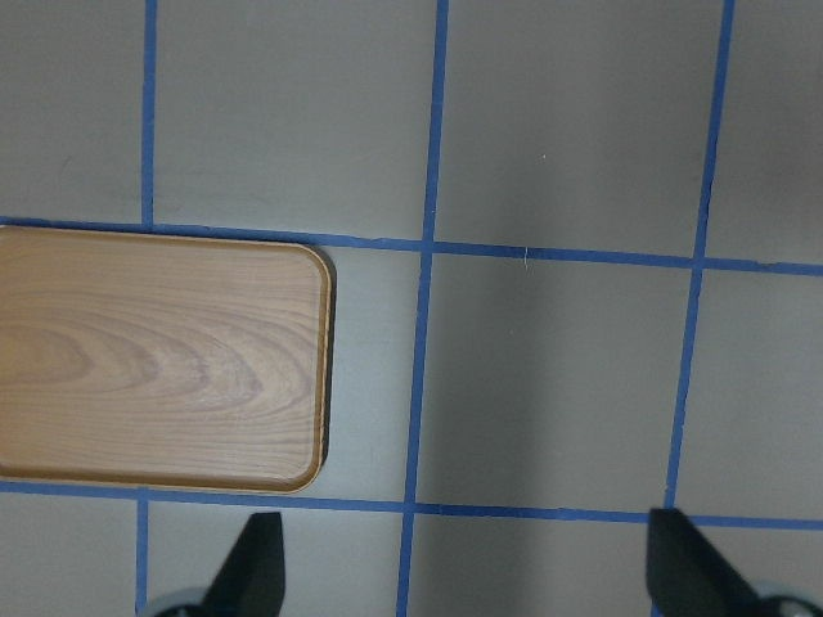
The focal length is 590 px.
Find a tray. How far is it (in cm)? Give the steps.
Pixel: (156, 361)
Edge pixels: (155, 485), (169, 237)
Size in the image = sqrt((169 - 155)**2 + (485 - 237)**2) = 248 px
Physical size ~ 22.2 cm
Depth = focal length * physical size / size in the image = 590 * 22.2 / 248 = 52.8 cm
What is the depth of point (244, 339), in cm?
52.3
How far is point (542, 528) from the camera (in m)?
0.552
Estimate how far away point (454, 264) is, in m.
0.523
